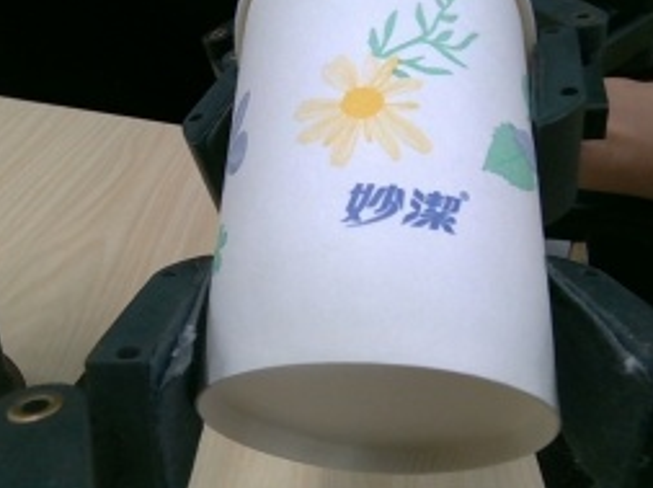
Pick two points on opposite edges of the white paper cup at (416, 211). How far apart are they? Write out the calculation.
Physical size ≈ 4.2 cm
Opposite edges: (223, 211), (538, 211)
Size in the image = 538 − 223 = 315 px
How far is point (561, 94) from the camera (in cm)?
10.0
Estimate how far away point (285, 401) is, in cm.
7.1
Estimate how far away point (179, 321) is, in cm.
7.1
